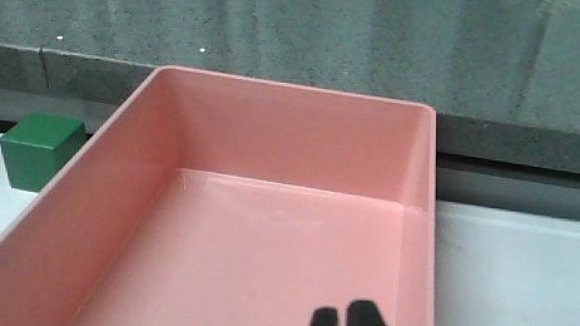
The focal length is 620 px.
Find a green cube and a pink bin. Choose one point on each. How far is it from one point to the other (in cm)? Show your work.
Green cube: pixel (39, 146), depth ≈ 50.8 cm
Pink bin: pixel (134, 316), depth ≈ 42.8 cm
Gap across the image ≈ 16.1 cm
Depth gap = 50.8 − 42.8 = 8.0 cm
Straight-line distance = √(gap across the image² + depth gap²) = √(16.1² + 8.0²) = 18.0 cm
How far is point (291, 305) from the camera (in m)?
0.45
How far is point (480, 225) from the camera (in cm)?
56.8
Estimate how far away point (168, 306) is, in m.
0.44
